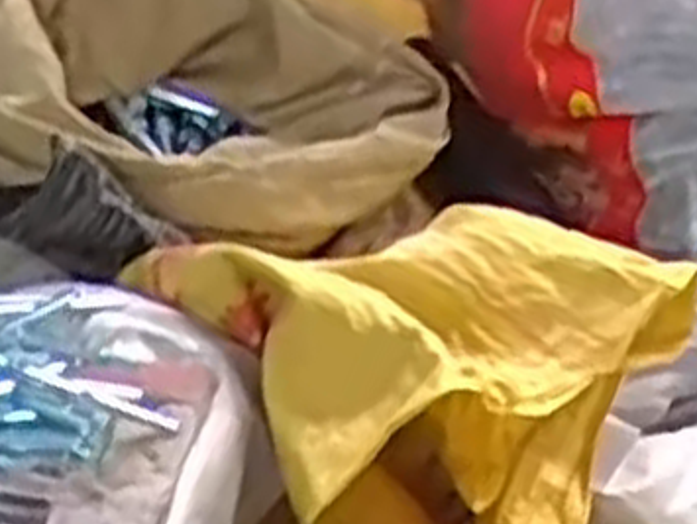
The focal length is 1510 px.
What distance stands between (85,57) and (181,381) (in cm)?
34.5

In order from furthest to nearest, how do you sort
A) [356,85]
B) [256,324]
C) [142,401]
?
[356,85] > [256,324] > [142,401]

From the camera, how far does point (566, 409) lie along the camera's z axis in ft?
2.573

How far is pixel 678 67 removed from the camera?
973 mm

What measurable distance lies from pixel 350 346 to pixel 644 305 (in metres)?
0.189

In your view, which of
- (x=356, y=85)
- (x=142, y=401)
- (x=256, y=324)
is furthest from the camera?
(x=356, y=85)

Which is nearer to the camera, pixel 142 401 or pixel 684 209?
pixel 142 401

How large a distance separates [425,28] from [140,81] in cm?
22.0

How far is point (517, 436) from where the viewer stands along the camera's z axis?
2.432 feet

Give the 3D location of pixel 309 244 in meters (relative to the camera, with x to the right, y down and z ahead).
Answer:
(-0.022, -0.010, 0.859)

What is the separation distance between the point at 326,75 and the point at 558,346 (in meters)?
0.234

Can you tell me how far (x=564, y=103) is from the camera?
102.2 centimetres

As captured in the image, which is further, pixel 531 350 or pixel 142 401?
pixel 531 350

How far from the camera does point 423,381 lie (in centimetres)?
65.4

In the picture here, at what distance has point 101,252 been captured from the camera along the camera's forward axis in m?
0.805

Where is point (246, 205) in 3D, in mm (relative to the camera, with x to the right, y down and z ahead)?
(-56, -31, 834)

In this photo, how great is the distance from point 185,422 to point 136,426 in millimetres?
23

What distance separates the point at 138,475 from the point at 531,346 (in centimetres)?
23.6

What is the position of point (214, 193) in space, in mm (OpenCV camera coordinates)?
(-73, -37, 827)

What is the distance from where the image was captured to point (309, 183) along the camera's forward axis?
2.751 ft

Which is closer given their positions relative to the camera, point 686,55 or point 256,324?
point 256,324

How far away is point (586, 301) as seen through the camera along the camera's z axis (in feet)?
2.554

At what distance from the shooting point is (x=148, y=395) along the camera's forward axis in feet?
2.207
